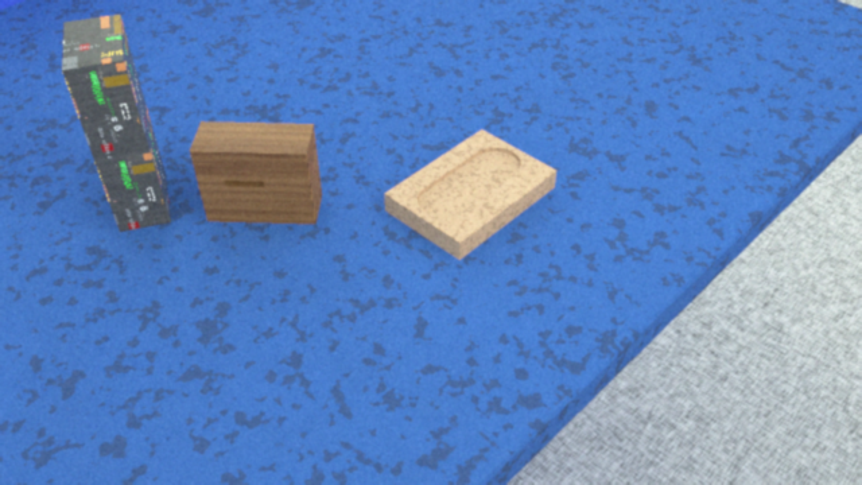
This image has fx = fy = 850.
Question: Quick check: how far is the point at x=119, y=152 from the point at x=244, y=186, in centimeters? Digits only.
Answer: 9

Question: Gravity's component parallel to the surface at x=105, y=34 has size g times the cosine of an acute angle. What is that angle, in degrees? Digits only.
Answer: 90

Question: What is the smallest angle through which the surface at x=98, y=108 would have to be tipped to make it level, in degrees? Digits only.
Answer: 90

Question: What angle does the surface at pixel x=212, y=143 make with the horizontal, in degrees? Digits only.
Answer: 0

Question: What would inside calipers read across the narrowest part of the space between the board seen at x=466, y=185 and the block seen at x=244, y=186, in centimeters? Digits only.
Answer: 5

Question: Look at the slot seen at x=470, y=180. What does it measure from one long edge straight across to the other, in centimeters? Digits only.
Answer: 4

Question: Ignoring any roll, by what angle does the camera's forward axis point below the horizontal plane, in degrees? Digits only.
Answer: 44

